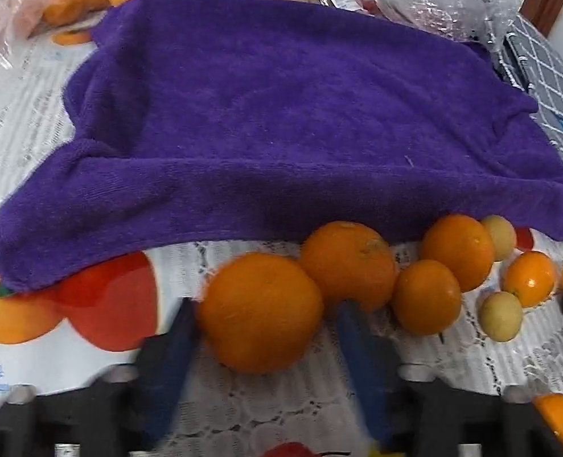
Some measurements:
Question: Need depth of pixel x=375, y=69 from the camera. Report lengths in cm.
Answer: 27.1 cm

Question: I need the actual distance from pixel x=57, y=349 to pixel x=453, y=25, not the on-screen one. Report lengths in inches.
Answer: 18.2 in

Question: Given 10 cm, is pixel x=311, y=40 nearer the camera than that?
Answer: no

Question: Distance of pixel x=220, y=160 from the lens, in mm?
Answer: 133 mm

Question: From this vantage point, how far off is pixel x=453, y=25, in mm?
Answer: 327 mm

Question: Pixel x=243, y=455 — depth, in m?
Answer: 0.106 m

